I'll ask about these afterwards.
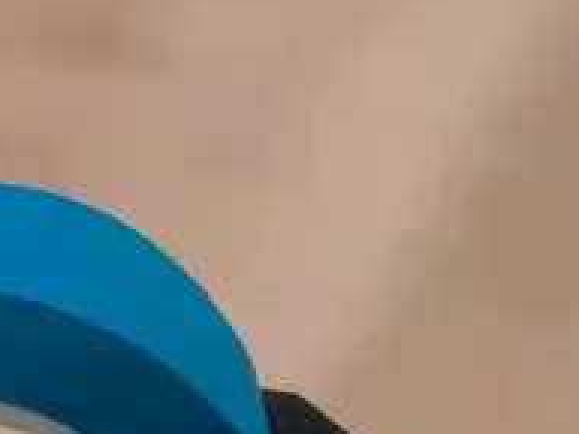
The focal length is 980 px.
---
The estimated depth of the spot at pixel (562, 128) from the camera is 34.3 centimetres.
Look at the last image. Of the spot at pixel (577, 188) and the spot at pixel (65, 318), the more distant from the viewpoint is the spot at pixel (577, 188).
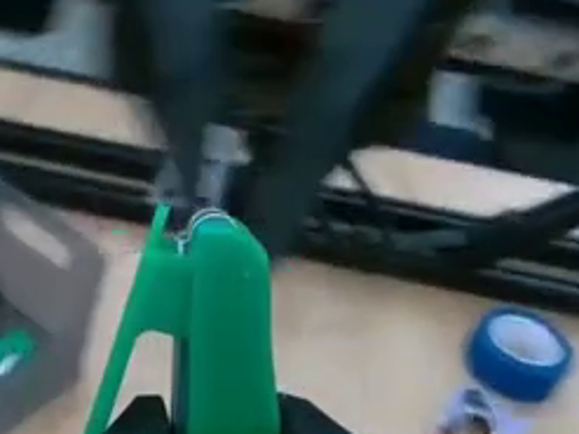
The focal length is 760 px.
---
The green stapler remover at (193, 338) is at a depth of 9.3 centimetres.
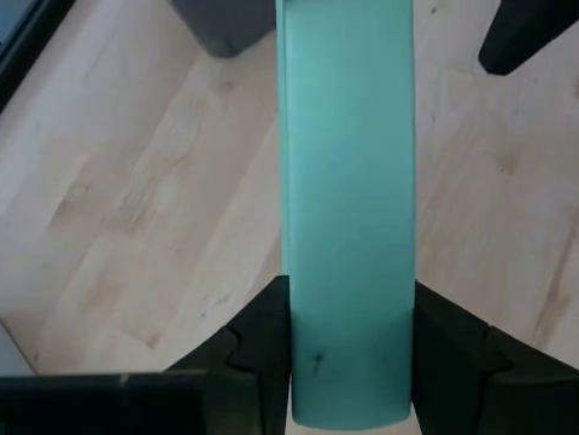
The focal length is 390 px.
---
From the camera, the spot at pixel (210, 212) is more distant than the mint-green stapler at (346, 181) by 23.0 centimetres.
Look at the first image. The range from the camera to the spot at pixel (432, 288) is 30.8 centimetres.
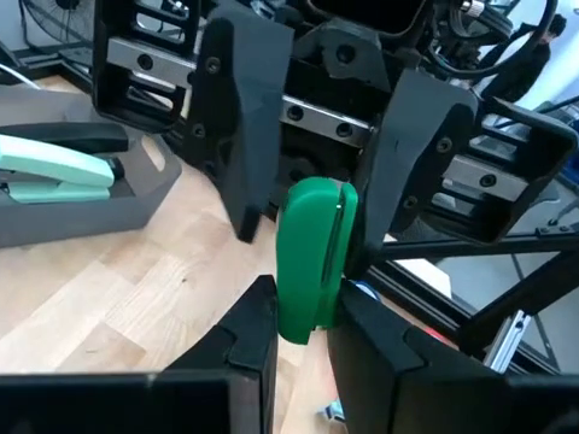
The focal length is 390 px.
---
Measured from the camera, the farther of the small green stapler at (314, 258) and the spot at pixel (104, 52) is the spot at pixel (104, 52).
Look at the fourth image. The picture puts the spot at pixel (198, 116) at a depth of 14.2 centimetres.
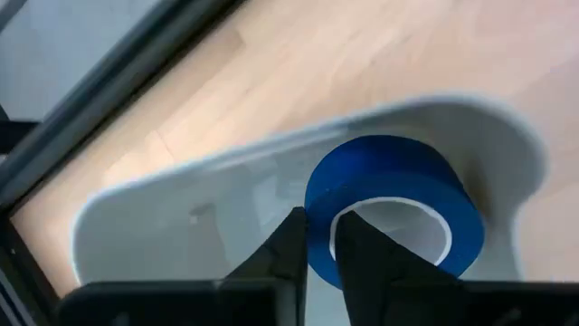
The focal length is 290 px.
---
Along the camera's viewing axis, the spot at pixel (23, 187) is 19.5 centimetres out.
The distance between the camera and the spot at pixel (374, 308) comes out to 6.8 centimetres.
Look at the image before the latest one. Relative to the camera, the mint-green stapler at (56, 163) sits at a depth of 35.0 centimetres.
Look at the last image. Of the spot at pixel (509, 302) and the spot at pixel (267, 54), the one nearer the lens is the spot at pixel (509, 302).
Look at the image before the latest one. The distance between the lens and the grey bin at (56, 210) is 32.3 centimetres.
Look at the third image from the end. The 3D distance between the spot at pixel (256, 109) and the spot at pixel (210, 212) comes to 9.4 centimetres.
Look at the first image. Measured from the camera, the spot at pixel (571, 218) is 33.0 centimetres away.
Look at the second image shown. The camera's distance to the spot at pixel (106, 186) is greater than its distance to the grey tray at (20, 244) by 12.3 centimetres.
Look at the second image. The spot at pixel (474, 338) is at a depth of 50.7 centimetres.
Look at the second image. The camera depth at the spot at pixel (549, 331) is 51.5 centimetres.
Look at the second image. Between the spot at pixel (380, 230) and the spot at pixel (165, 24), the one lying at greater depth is the spot at pixel (380, 230).
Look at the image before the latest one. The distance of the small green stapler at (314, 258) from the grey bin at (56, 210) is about 31.2 centimetres.
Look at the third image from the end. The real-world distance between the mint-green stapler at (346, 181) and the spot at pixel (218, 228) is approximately 23.5 centimetres.
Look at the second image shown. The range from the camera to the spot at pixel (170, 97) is 15.2 centimetres.
